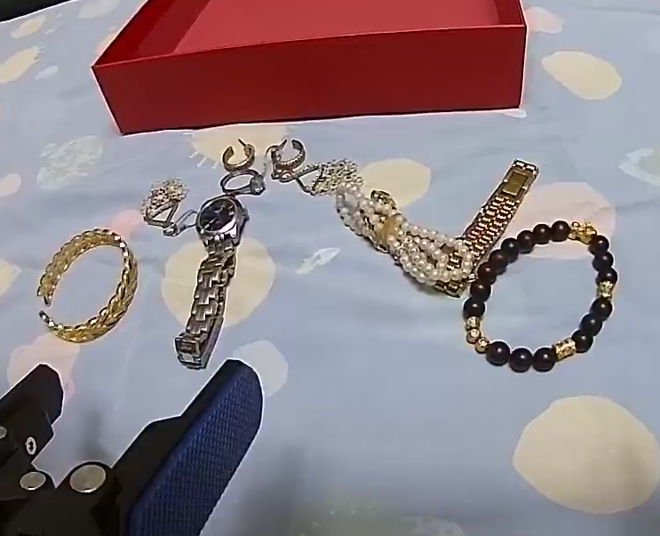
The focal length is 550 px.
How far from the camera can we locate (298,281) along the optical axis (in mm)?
224

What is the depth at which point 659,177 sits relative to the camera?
21.6 centimetres

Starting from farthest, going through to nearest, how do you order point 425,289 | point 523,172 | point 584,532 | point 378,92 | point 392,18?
1. point 392,18
2. point 378,92
3. point 523,172
4. point 425,289
5. point 584,532

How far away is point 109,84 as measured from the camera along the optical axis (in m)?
0.285

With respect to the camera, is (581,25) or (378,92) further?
(581,25)

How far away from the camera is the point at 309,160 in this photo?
0.268 metres

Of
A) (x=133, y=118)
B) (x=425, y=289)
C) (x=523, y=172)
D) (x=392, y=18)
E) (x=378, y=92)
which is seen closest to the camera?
(x=425, y=289)

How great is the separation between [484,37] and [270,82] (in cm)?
11.1

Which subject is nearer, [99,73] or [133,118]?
[99,73]

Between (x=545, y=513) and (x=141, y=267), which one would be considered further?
(x=141, y=267)

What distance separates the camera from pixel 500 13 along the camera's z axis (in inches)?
12.55

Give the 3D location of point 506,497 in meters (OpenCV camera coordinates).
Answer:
(0.050, 0.073, 0.154)

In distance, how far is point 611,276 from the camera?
0.189 meters

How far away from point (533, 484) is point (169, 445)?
0.382ft

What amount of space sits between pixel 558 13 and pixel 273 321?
0.915 feet

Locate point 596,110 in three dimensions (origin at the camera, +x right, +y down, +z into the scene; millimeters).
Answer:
(136, -81, 251)

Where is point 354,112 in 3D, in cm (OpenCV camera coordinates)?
(1.1, -8.1, 28.0)

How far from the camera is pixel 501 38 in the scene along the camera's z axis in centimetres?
23.2

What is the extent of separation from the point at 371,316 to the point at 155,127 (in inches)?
7.29

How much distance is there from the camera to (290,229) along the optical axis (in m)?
0.242

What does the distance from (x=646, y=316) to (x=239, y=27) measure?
1.095ft

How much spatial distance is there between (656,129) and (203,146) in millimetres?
242

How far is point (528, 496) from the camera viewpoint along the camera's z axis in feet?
0.498
